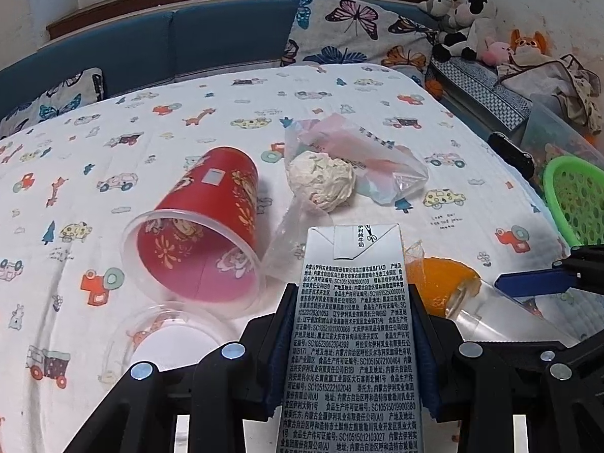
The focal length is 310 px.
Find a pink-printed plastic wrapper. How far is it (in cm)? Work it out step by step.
Location: (390, 174)
Edge pixels: (287, 129), (423, 186)
Size in the image = sqrt((423 - 287)**2 + (186 - 129)**2) = 147 px
Actual size ~ 13.2 cm
Distance = focal length * actual size / size in the image = 310 * 13.2 / 147 = 27.8 cm
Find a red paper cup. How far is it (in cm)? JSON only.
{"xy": [189, 249], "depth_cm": 21.3}
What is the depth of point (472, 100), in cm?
109.7
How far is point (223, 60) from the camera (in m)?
1.018
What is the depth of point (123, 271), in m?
0.199
